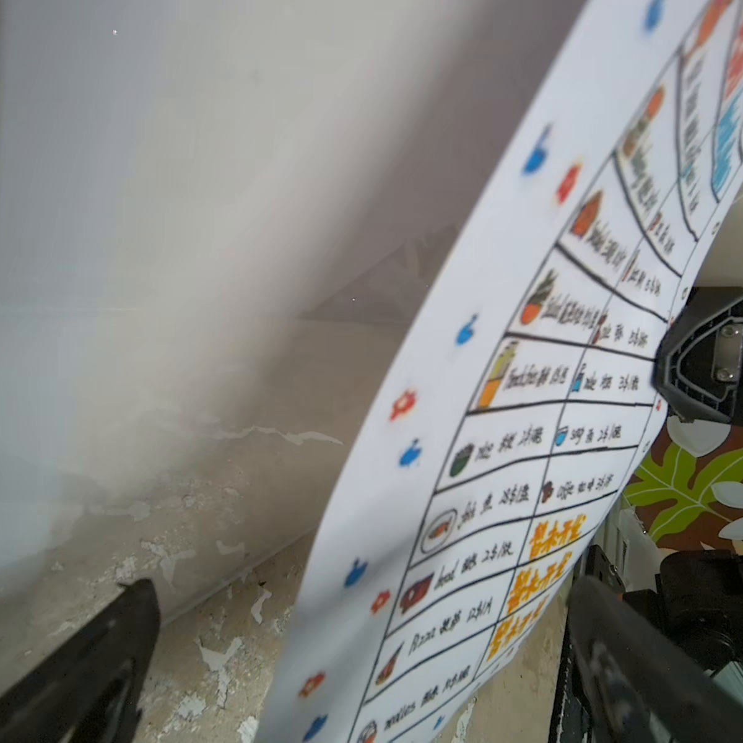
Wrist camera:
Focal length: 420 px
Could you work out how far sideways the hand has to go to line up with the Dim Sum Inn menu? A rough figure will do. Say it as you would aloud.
Right: four centimetres.
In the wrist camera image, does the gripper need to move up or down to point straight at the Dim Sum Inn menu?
Up.
